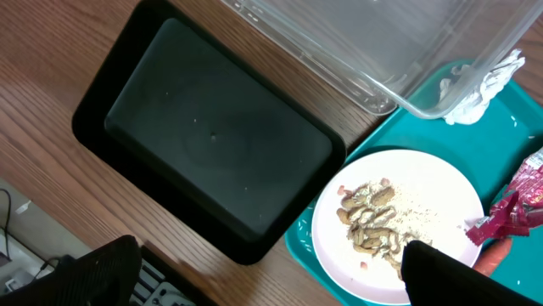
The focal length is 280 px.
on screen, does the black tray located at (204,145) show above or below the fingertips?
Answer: In the image, the black tray located at (204,145) is above the fingertips.
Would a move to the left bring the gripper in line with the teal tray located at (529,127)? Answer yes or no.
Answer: no
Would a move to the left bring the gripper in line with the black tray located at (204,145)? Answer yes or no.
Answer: yes
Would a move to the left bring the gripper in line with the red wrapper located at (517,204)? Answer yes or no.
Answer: no
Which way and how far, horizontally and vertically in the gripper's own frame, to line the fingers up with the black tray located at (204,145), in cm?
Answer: The alignment correction needed for the black tray located at (204,145) in the gripper's own frame is 8.3 cm to the left and 6.8 cm down.
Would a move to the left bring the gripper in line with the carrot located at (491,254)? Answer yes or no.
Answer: no
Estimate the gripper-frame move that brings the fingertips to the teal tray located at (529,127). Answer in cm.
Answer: In gripper coordinates, the offset from the fingertips to the teal tray located at (529,127) is 27.6 cm to the right, 3.2 cm down and 20.5 cm forward.
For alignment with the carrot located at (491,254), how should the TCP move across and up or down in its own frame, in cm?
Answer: To center the carrot located at (491,254) on the tool axis, the gripper moves 24.7 cm to the right and 16.5 cm down.
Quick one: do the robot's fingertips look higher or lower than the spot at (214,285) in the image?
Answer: In the image, the robot's fingertips appear higher than the spot at (214,285).
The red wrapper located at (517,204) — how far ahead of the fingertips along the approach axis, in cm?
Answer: About 17.0 cm.
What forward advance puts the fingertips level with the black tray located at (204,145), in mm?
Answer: The black tray located at (204,145) is 236 mm ahead.
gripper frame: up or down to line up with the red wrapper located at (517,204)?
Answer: To aim directly at the red wrapper located at (517,204), the end effector must shift, in its own frame, down.
